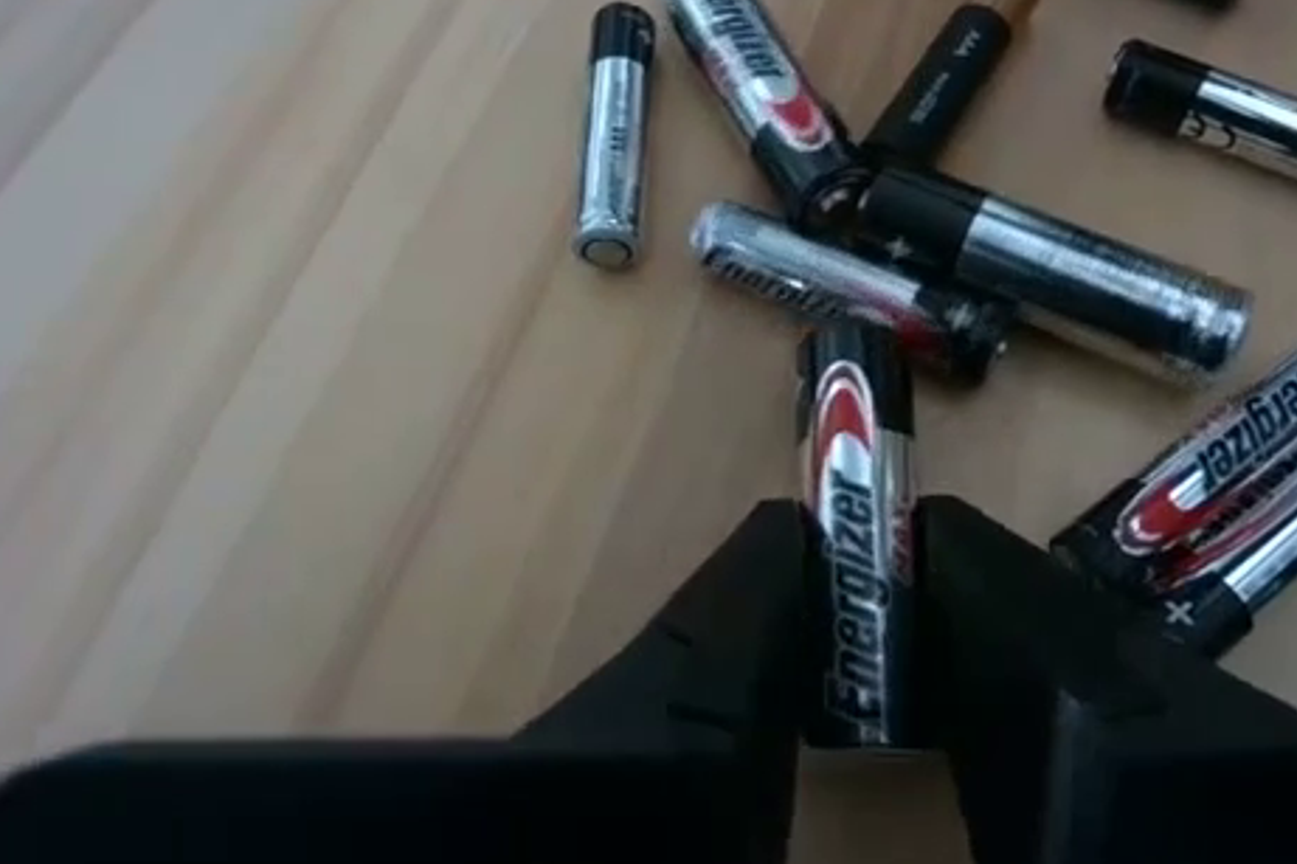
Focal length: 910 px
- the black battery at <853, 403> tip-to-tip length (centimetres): 4.5
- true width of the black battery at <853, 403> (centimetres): 1.1
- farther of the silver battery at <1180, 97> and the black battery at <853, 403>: silver battery
